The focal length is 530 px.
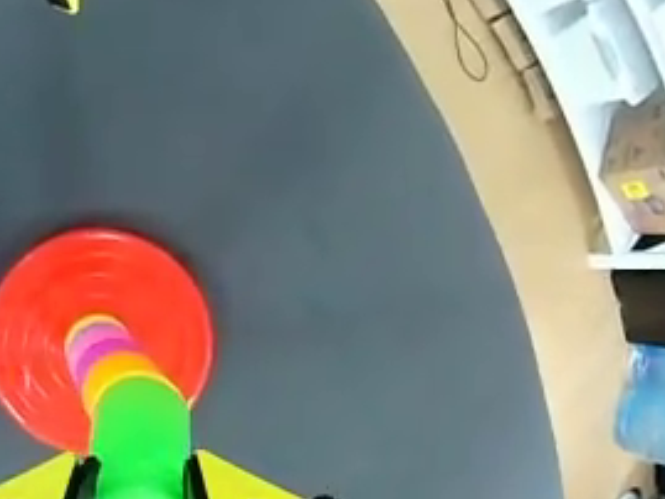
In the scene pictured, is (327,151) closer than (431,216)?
Yes

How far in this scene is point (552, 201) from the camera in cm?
159.1

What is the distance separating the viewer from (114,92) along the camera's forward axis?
366 millimetres

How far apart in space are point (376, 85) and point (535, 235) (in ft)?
4.081

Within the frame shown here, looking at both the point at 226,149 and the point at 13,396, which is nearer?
the point at 13,396

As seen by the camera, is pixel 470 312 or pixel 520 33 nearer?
pixel 470 312

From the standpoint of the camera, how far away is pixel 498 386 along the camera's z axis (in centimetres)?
53.2

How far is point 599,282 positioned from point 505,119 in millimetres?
672

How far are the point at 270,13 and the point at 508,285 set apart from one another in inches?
13.87

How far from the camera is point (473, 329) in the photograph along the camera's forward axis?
0.514m

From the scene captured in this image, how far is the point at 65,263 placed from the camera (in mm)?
327

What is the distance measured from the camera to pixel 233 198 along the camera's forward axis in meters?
0.406

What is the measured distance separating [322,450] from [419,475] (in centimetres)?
12.0

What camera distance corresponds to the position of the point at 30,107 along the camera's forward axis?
0.336m

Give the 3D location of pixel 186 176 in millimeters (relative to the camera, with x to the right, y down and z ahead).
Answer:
(-111, -57, 390)

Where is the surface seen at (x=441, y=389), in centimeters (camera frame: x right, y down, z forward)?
(11.3, 13.2, 49.7)

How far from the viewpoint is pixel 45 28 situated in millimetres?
341
